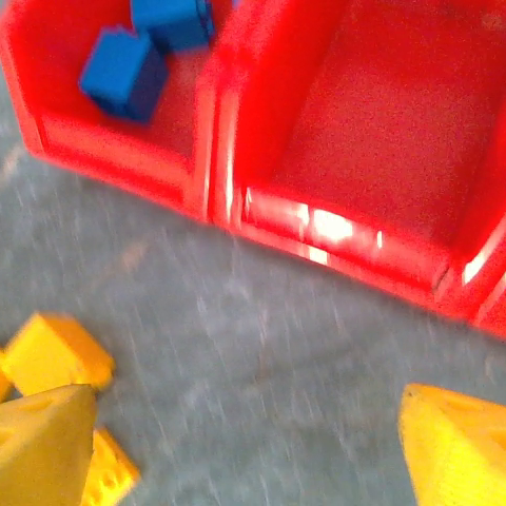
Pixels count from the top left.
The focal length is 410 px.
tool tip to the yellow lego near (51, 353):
14.5 cm.
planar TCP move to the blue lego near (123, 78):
6.8 cm left; 5.8 cm up.
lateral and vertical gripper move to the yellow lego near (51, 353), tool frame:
9.6 cm left; 6.1 cm down.
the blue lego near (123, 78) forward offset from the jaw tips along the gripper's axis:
17.5 cm.
